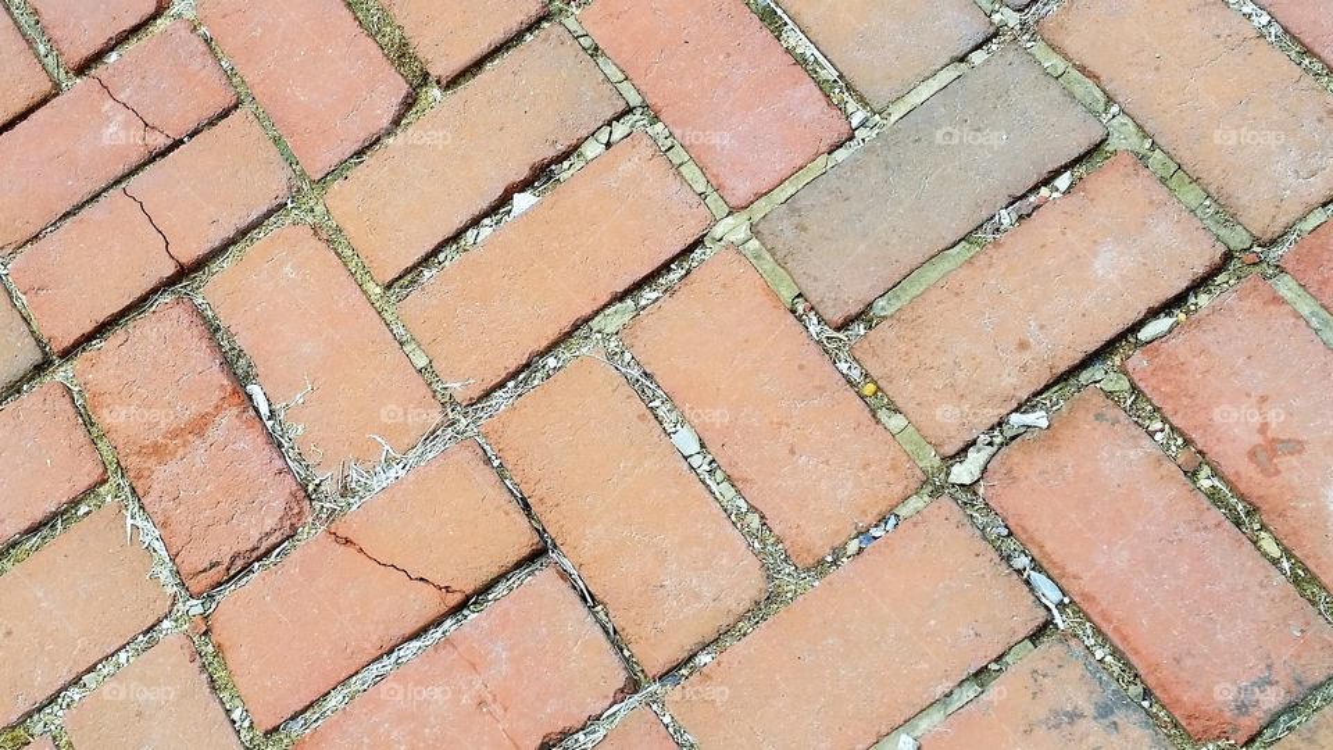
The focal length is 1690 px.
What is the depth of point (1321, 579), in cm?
92.6
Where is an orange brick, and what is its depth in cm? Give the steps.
Position in the image: (1037, 303)
Opposite edges: (893, 400), (1182, 206)
Size in pixels = sqrt((1182 - 893)^2 + (400 - 206)^2) = 348 px
Physical size ≈ 20.3 cm
Depth = focal length * physical size / size in pixels = 1690 * 20.3 / 348 = 98.6 cm
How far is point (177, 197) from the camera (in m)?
1.08
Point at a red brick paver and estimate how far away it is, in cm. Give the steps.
Position in the image: (554, 267)
Opposite edges: (426, 353), (679, 178)
Size in pixels = sqrt((679 - 426)^2 + (353 - 178)^2) = 308 px
Physical size ≈ 18.8 cm
Depth = focal length * physical size / size in pixels = 1690 * 18.8 / 308 = 103.2 cm
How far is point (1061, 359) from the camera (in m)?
0.97
